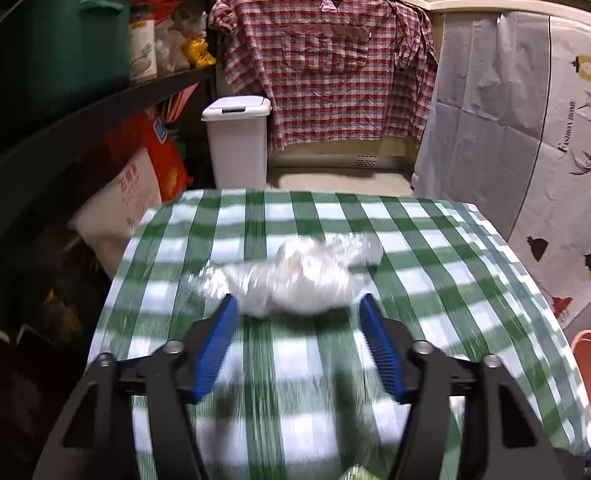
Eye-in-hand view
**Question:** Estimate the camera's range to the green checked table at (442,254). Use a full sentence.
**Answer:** The green checked table at (442,254) sits 24.7 cm from the camera.

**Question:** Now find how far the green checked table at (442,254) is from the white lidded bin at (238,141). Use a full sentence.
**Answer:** Going straight from the white lidded bin at (238,141) to the green checked table at (442,254) covers 61.1 cm.

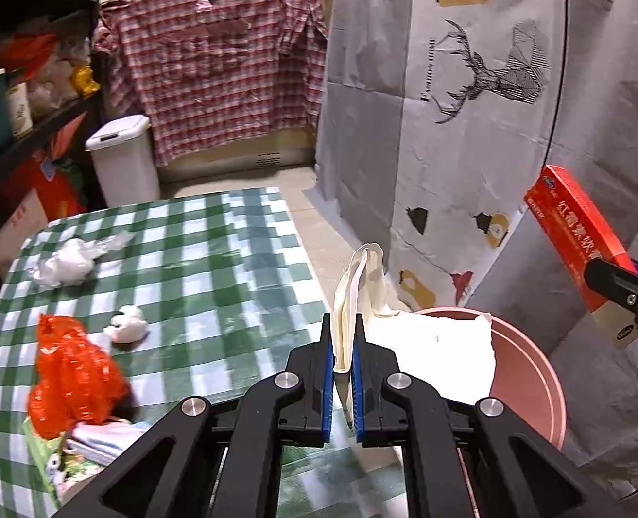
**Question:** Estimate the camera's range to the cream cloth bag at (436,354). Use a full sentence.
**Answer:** The cream cloth bag at (436,354) sits 15.6 cm from the camera.

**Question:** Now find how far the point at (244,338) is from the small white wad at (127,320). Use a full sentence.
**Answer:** Going straight from the small white wad at (127,320) to the point at (244,338) covers 11.5 cm.

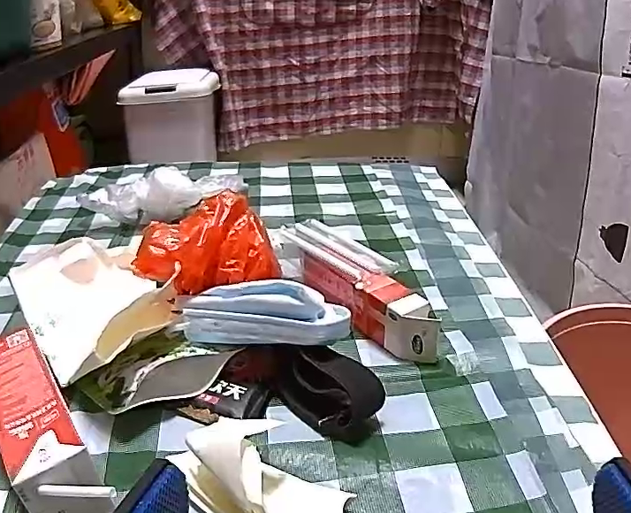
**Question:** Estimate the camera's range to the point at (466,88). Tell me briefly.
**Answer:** The point at (466,88) sits 123.9 cm from the camera.

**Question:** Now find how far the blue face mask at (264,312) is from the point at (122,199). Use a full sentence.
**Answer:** Going straight from the point at (122,199) to the blue face mask at (264,312) covers 26.4 cm.

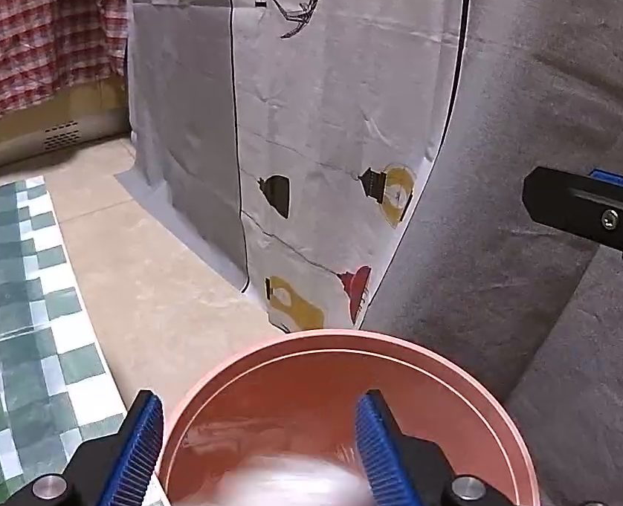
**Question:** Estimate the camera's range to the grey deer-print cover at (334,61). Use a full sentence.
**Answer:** The grey deer-print cover at (334,61) sits 42.2 cm from the camera.

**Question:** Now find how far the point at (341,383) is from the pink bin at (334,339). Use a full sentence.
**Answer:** Going straight from the pink bin at (334,339) to the point at (341,383) covers 4.4 cm.

